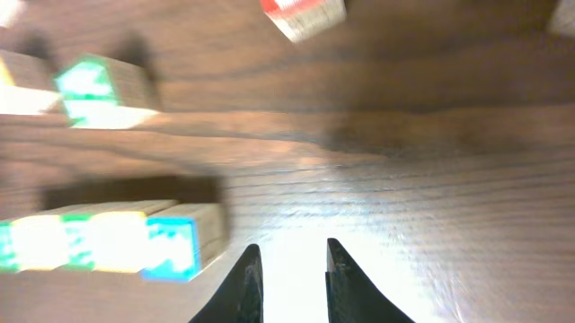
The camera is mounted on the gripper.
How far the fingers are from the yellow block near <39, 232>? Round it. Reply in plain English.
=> Distance from the fingertips to the yellow block near <39, 232>: 16 cm.
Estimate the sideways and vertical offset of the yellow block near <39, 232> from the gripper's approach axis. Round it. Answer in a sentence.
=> Aligning the claw with the yellow block near <39, 232> in the gripper frame takes 14 cm to the left and 4 cm down.
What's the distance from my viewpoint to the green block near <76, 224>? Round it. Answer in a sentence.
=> In camera coordinates, the green block near <76, 224> has a depth of 16 cm.
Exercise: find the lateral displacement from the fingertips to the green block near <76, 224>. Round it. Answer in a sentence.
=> Taken left-right from the claw, the green block near <76, 224> is located 12 cm to the left.
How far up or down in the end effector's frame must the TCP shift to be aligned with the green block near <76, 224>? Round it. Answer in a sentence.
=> The TCP, moving up or down in gripper coordinates to center on the green block near <76, 224>, needs to go 3 cm down.
